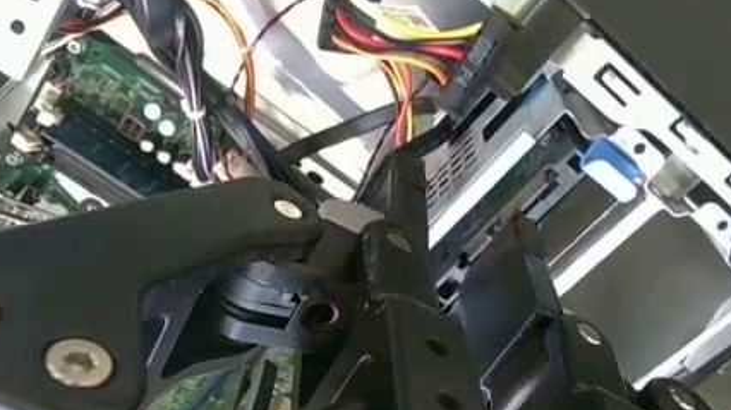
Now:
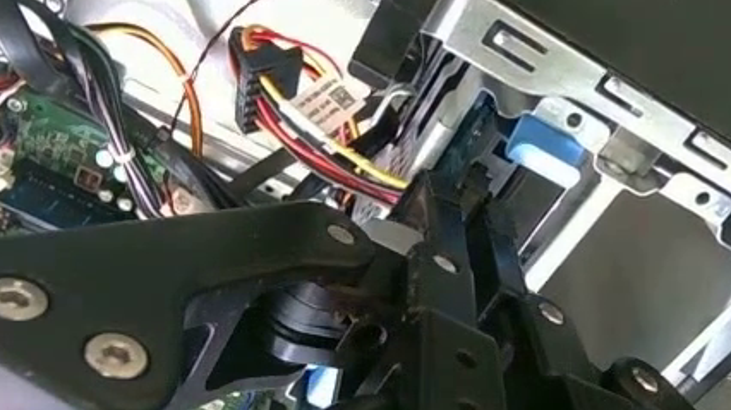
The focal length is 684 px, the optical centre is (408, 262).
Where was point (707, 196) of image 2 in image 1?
[726, 224]
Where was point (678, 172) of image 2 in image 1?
[707, 202]
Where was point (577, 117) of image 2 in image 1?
[642, 146]
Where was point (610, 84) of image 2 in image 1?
[680, 126]
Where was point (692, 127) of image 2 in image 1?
out of view
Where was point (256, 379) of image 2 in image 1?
on the gripper
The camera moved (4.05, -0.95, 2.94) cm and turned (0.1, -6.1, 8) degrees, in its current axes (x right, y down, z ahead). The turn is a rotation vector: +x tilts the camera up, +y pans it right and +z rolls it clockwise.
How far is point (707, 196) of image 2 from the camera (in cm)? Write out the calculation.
In image 1: (726, 224)
Lens distortion: small
Corrected for the turn = (726, 224) rotated by (-0.1, 6.1, -8) degrees = (810, 171)
Parallax in x = 810 − 707 = 103 px
Pixels from centre = 810 − 408 = 402 px
Depth = (focal length × move right − pixels from centre × move ahead) / parallax = (684 × 4.05 − 402 × 2.94) / 103 = (2770.2 − 1181.88) / 103 = 1588.32 / 103 = 15.4 cm
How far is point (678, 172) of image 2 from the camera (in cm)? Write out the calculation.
In image 1: (707, 202)
Lens distortion: small
Corrected for the turn = (707, 202) rotated by (-0.1, 6.1, -8) degrees = (786, 151)
Parallax in x = 786 − 678 = 108 px
Pixels from centre = 786 − 408 = 378 px
Depth = (focal length × move right − pixels from centre × move ahead) / parallax = (684 × 4.05 − 378 × 2.94) / 108 = (2770.2 − 1111.32) / 108 = 1658.88 / 108 = 15.4 cm
